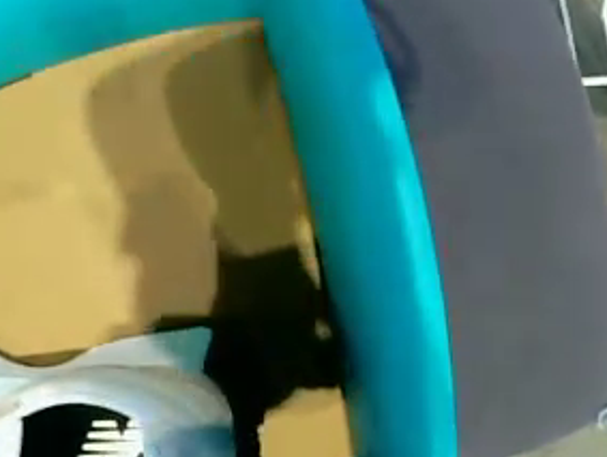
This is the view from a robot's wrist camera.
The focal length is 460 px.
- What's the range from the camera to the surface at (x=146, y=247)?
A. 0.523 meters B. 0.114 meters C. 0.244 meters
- C
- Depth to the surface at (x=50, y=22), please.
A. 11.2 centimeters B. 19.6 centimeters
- B
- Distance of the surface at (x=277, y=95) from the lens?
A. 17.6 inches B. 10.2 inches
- B
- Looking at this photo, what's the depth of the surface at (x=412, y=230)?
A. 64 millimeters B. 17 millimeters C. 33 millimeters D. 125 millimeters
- D
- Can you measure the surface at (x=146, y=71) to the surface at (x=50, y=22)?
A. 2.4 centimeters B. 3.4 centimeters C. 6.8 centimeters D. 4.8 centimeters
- C
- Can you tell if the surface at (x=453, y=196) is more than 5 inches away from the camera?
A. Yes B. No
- A
